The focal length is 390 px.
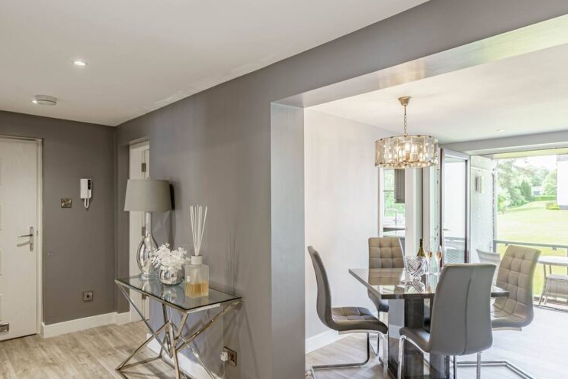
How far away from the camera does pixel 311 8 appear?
182cm

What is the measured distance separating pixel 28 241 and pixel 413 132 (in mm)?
4715

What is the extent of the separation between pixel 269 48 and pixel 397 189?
3429 millimetres

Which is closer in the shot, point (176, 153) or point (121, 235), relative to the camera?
point (176, 153)

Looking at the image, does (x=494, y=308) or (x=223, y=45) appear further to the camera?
(x=494, y=308)

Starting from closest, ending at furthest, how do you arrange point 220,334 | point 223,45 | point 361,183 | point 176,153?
point 223,45, point 220,334, point 176,153, point 361,183

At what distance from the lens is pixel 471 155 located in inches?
221

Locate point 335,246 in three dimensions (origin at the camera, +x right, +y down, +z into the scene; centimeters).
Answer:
(54, 61, 406)

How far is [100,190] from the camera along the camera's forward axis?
4.50 m

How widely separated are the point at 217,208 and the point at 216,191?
134 mm

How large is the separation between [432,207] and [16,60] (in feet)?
14.7

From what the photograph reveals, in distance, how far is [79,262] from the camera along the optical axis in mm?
4306

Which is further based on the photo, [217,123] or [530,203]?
[530,203]

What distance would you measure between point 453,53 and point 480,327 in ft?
5.70

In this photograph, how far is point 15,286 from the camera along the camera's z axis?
3.97m

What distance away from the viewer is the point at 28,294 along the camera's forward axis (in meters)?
4.05

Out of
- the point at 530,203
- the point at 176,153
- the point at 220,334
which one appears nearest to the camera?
the point at 220,334

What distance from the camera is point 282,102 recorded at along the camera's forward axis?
2.52 metres

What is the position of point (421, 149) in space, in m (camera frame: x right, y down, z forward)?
(1.19, -0.34, 3.38)

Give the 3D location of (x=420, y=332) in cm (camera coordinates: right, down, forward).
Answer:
(97, 102, 268)

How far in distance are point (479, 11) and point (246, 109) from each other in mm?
1532

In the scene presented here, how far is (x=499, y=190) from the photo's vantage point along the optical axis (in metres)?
7.32

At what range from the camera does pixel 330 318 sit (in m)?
2.89
